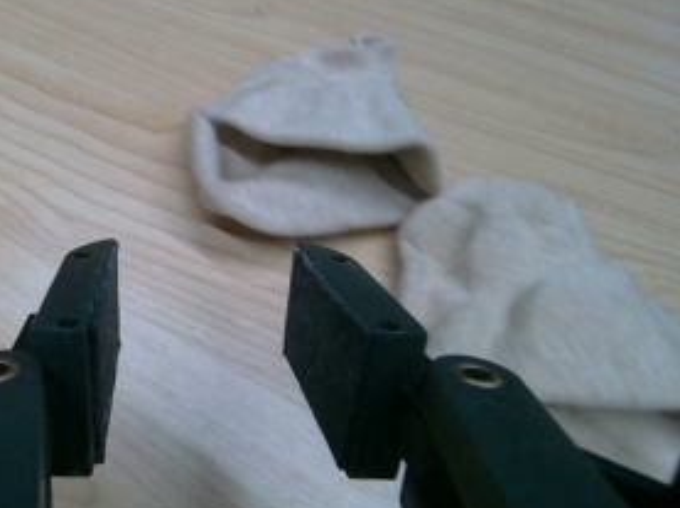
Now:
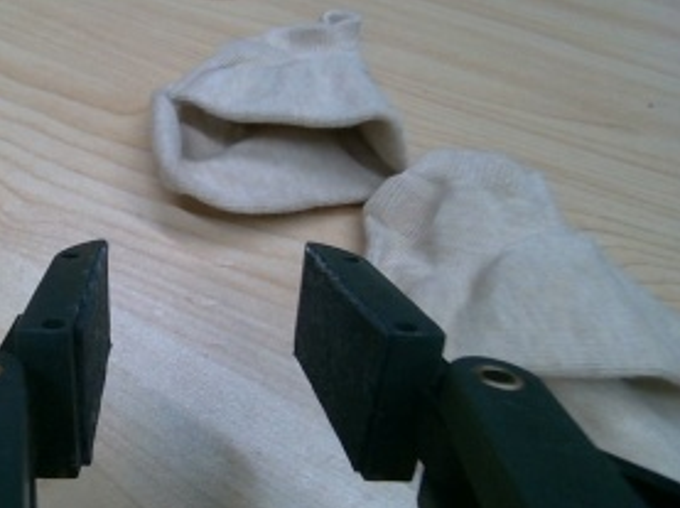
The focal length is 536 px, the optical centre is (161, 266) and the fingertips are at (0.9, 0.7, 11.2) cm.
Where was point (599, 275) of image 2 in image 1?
[635, 305]
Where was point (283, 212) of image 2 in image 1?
[319, 235]
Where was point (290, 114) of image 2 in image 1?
[329, 138]
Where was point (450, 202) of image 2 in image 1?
[485, 229]
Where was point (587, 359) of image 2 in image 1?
[628, 391]
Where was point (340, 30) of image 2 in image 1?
[372, 53]
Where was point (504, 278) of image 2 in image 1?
[541, 307]
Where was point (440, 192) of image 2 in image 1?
[475, 219]
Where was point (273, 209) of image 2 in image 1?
[310, 232]
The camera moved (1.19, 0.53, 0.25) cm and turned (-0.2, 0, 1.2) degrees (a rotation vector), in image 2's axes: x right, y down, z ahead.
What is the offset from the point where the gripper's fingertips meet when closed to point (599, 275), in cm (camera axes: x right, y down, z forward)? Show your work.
In image 1: (635, 305)
Lens distortion: small
With the camera's turn undone = (635, 305) rotated by (0.2, 0, -1.2) degrees = (636, 293)
Parallax in x = 636 - 599 = 37 px
Pixels from centre = 636 - 161 = 475 px
Depth = (focal length · move right - pixels from centre · move ahead) / parallax = (536 · 1.19 - 475 · 0.25) / 37 = (637.84 - 118.75) / 37 = 519.09 / 37 = 14.0 cm
Right of the camera ≈ 11.6 cm
Down from the camera ≈ 0.2 cm
From the fingertips = (right, down, depth) - fingertips = (11.6, 0.2, 14.0) - (0.9, 0.7, 11.2) = (10.7, -0.5, 2.8) cm
Between the fingers? no
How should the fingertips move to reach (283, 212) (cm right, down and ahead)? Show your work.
In image 1: (319, 235)
Lens distortion: small
With the camera's turn undone = (319, 235) rotated by (0.2, 0, -1.2) degrees = (318, 230)
Parallax in x = 318 - 283 = 35 px
Pixels from centre = 318 - 161 = 157 px
Depth = (focal length · move right - pixels from centre · move ahead) / parallax = (536 · 1.19 - 157 · 0.25) / 35 = (637.84 - 39.25) / 35 = 598.59 / 35 = 17.1 cm
Right of the camera = (x - centre x) · depth / focal length = (283 - 161) · 17.1 / 536 = 3.9 cm
Down from the camera = (y - centre y) · depth / focal length = (212 - 266) · 17.1 / 536 = -1.7 cm
From the fingertips = (right, down, depth) - fingertips = (3.9, -1.7, 17.1) - (0.9, 0.7, 11.2) = (3.0, -2.4, 5.9) cm
Between the fingers? no
